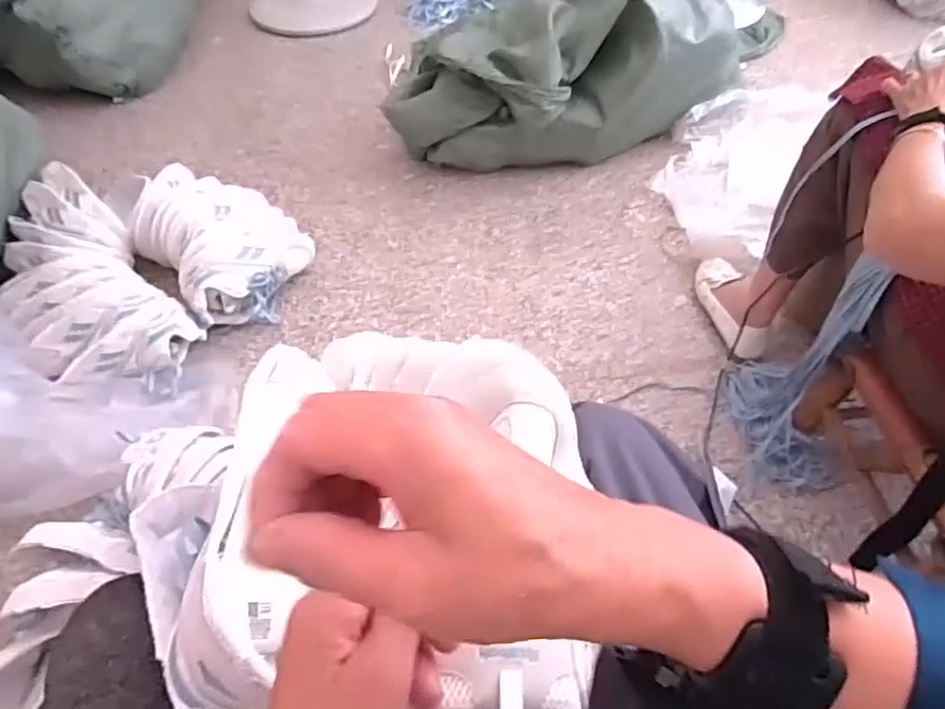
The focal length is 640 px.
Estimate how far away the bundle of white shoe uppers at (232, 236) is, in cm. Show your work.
Edges: (144, 179), (301, 272)
Actual span ≈ 34.6 cm
Apparent span = sqrt((301 - 144)^2 + (272 - 179)^2) = 182 px
Depth = focal length * actual span / apparent span = 640 * 34.6 / 182 = 121.7 cm
